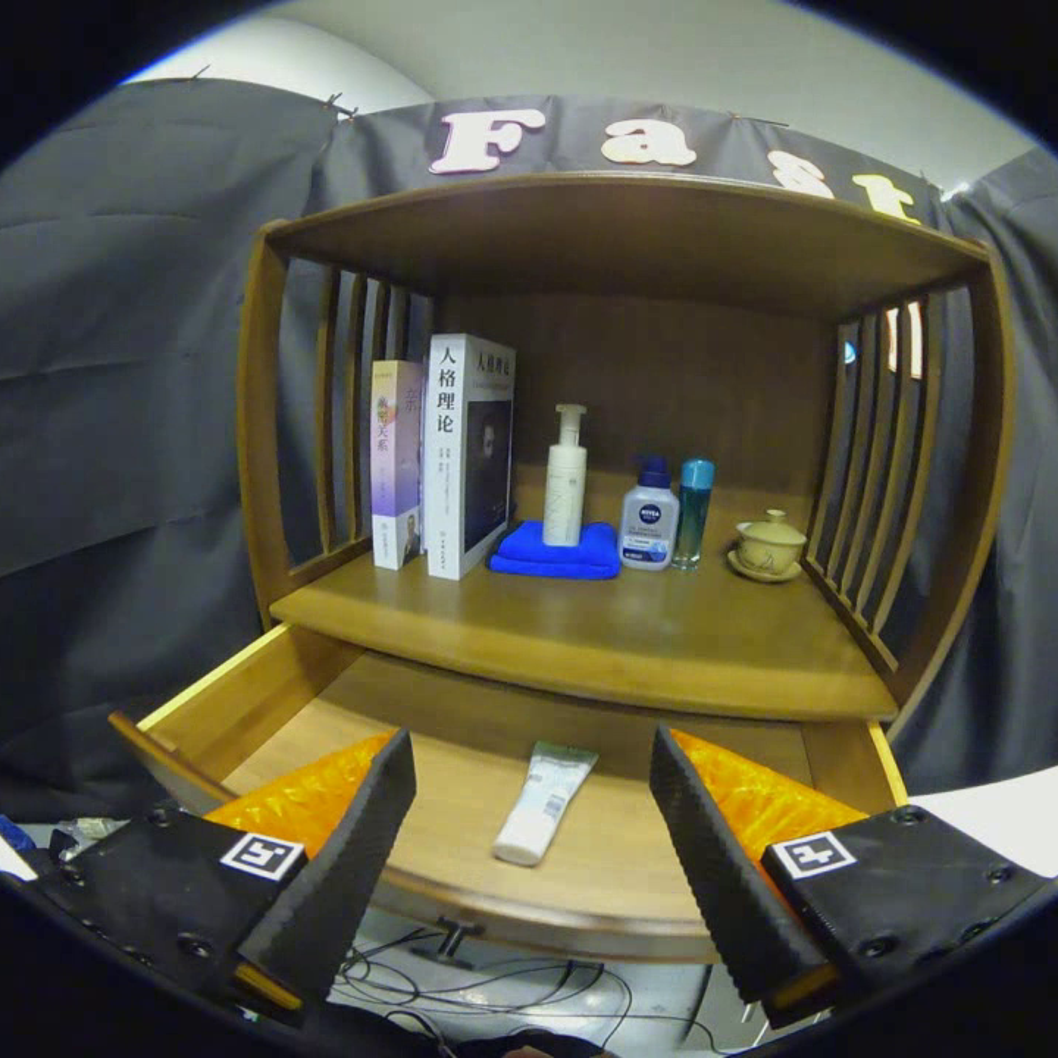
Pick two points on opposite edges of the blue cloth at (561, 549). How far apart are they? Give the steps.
Real size ~ 12.5 cm
Opposite edges: (499, 547), (618, 552)
Size in the image = sqrt((618 - 499)**2 + (552 - 547)**2) = 119 px
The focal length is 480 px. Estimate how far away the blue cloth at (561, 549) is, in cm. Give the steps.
Depth = focal length * real size / size in the image = 480 * 12.5 / 119 = 50.4 cm
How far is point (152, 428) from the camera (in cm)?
68.7
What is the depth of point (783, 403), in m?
0.53
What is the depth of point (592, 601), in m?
0.44
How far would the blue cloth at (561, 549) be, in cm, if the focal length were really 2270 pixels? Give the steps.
Depth = focal length * real size / size in the image = 2270 * 12.5 / 119 = 238.4 cm
